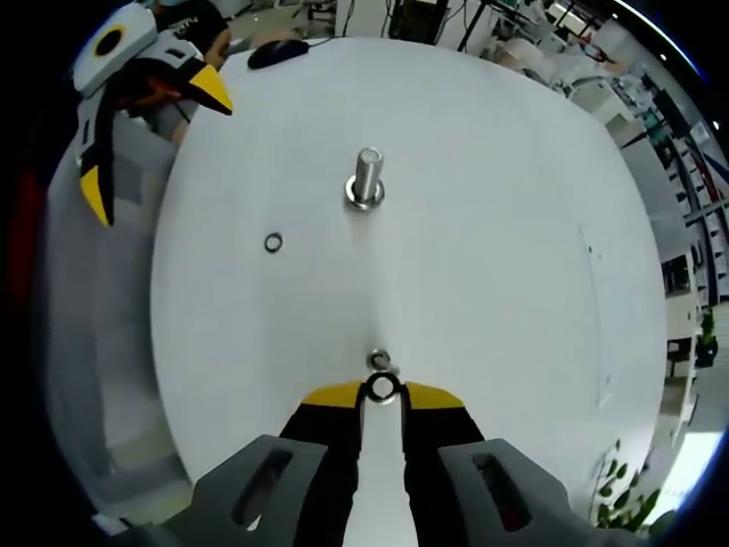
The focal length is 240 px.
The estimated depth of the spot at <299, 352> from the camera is 0.19 m.
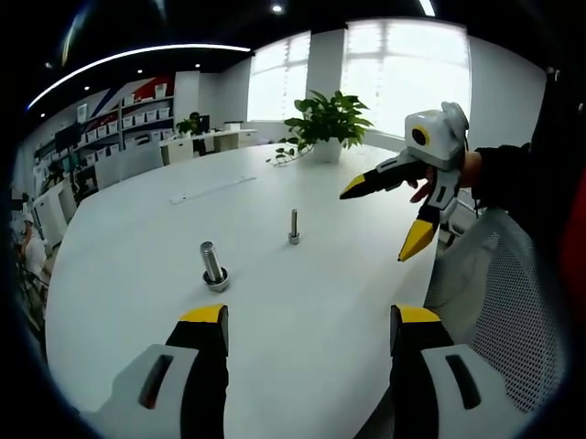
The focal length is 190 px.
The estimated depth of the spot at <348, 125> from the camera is 0.80 m.
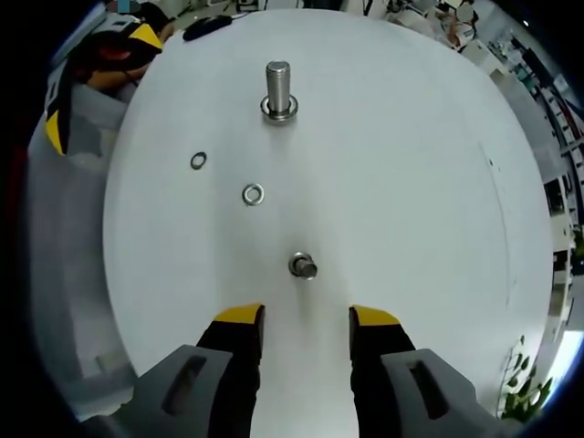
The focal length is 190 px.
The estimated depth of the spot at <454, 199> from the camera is 0.18 m.
